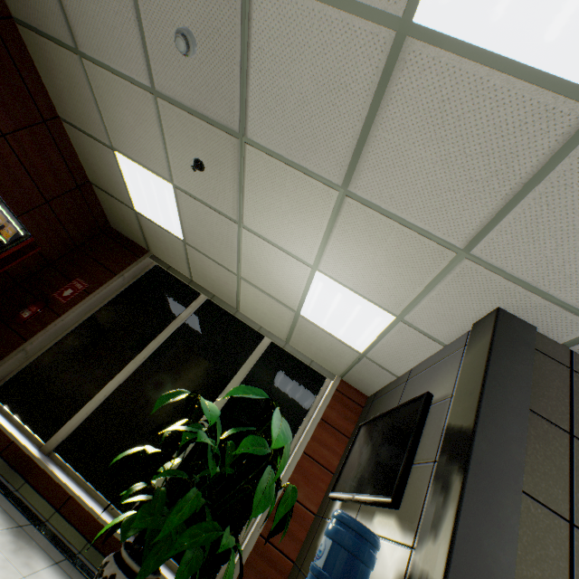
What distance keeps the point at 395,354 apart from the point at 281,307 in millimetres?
1585

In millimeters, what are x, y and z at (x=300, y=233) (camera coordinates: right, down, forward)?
(112, -551, 2869)

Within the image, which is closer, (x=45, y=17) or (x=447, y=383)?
(x=447, y=383)

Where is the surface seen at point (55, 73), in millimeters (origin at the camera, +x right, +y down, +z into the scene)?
(-2644, -2440, 3273)

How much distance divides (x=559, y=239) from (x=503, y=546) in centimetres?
167

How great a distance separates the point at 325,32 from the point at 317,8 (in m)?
0.11

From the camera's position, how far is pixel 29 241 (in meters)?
3.58

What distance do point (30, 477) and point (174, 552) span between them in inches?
88.5

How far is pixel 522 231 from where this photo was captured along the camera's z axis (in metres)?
1.80

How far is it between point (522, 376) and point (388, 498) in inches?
47.2

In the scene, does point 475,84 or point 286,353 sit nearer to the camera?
point 475,84

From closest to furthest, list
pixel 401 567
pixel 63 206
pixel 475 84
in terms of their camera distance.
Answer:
1. pixel 475 84
2. pixel 401 567
3. pixel 63 206

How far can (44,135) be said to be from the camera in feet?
12.6

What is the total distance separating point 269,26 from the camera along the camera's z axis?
5.91 feet

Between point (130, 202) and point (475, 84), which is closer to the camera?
point (475, 84)

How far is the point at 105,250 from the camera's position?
519 cm

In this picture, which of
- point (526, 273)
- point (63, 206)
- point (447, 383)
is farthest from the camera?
point (63, 206)

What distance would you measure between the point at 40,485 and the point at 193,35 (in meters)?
4.75

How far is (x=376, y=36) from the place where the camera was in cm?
155

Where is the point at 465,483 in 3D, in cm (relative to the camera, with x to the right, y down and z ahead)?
(92, 101, 151)

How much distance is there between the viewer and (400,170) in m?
1.95

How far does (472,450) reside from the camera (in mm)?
1606

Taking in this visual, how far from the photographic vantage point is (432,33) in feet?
4.73
